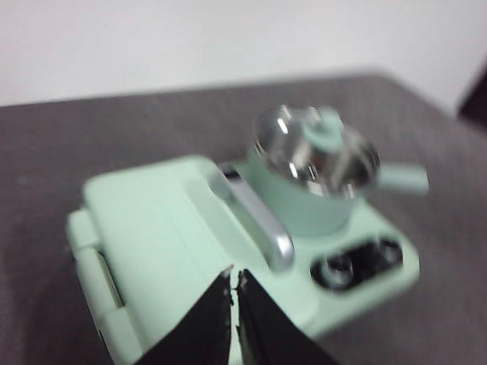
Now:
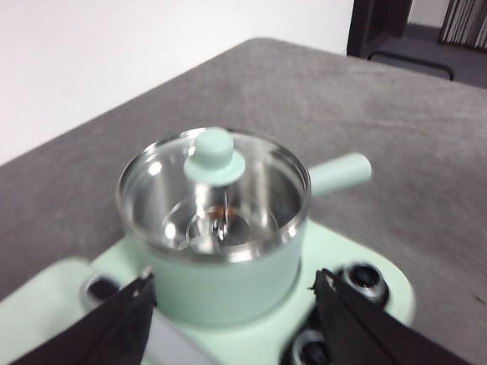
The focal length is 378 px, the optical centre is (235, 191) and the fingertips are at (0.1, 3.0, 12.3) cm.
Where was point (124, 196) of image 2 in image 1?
[258, 128]
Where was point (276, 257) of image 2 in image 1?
[337, 205]
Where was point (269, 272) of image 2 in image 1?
[328, 212]
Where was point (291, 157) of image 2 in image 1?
[374, 153]
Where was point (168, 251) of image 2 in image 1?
[276, 169]
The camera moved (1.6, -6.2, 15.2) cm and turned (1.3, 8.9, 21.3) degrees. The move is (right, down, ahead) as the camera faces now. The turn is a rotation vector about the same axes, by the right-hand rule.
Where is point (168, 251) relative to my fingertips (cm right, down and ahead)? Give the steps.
Match in image 1: (276, 169)
Lens distortion: small
With the camera's turn undone = (276, 169) rotated by (-1.3, -8.9, -21.3) degrees = (209, 175)
Disparity in y = 175 - 251 = -76 px
Pixels from centre = 175 - 191 = -16 px
Depth = (focal length * move down - pixels from centre * move ahead) / disparity = (378 * (-6.2) - (-16) * 15.2) / (-76) = (-2343.6 - (-243.2)) / (-76) = -2100.4 / (-76) = 27.6 cm
Right of the camera = (x - centre x) * depth / focal length = (168 - 235) * 27.6 / 378 = -4.9 cm
Down from the camera = (y - centre y) * depth / focal length = (251 - 191) * 27.6 / 378 = 4.4 cm
From the fingertips = (right, down, depth) - fingertips = (-4.9, 4.4, 27.6) - (0.1, 3.0, 12.3) = (-5.0, 1.4, 15.3) cm
If I closed now, would that point be between the fingertips? no
